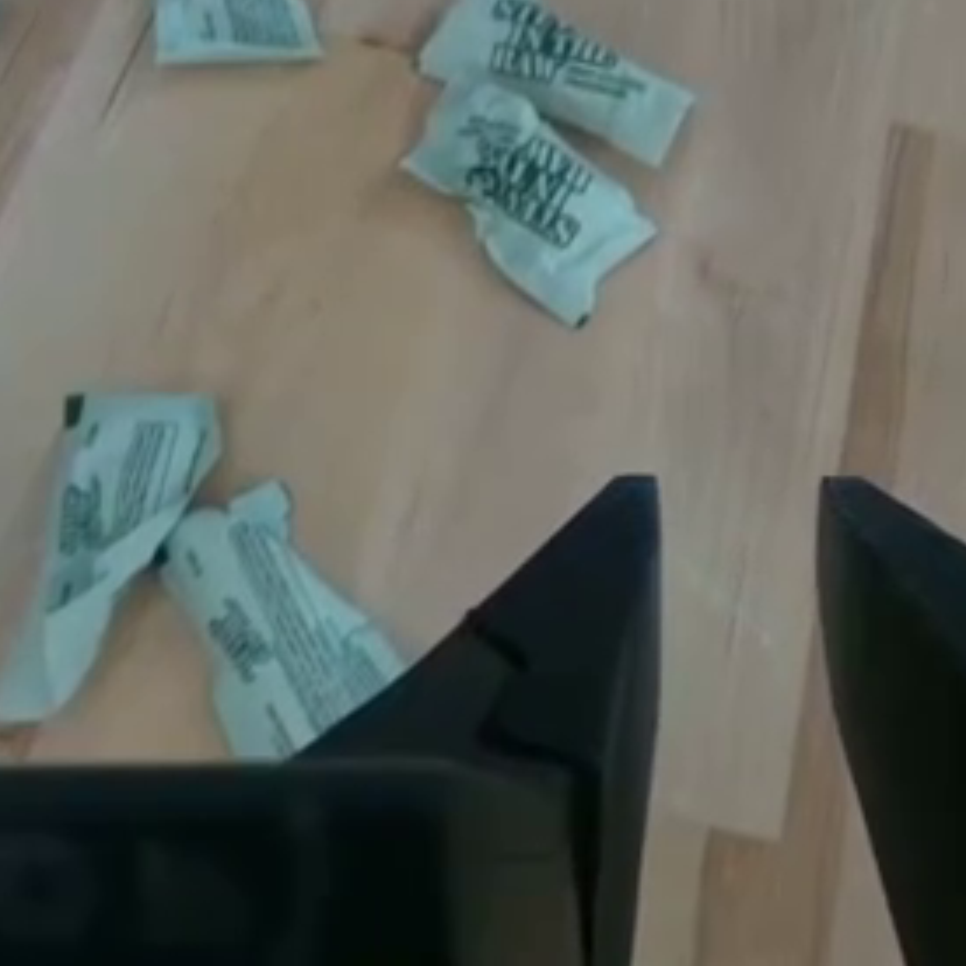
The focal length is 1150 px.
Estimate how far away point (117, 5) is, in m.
0.247
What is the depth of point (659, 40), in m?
0.260
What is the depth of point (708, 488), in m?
0.224
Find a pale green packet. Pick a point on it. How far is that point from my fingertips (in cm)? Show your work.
Where the fingertips would meet: pixel (765, 536), depth ≈ 10.9 cm
Pale green packet: pixel (138, 456), depth ≈ 20.8 cm
Ahead = object depth − fingertip depth = 20.8 − 10.9 = 9.9 cm
Right of the fingertips ≈ -10.5 cm
Down from the fingertips ≈ 0.2 cm
Total distance = √(ahead² + right² + down²) = √(9.9² + (-10.5)² + 0.2²) = 14.4 cm
